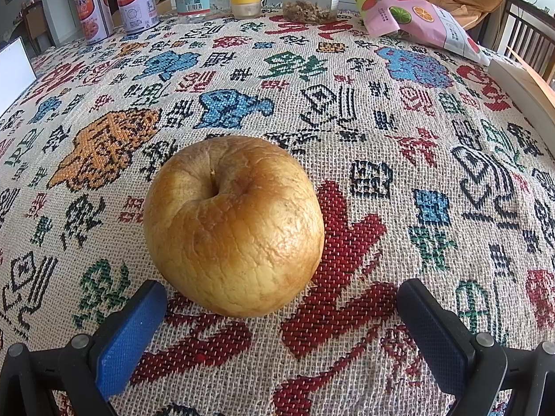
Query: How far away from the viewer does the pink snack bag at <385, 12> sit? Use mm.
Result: about 256mm
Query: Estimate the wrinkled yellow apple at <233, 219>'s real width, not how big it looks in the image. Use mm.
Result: about 57mm
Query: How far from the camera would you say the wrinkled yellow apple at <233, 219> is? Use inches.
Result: about 2.8in
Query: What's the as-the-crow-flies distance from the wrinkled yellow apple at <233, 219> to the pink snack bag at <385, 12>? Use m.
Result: about 0.333m
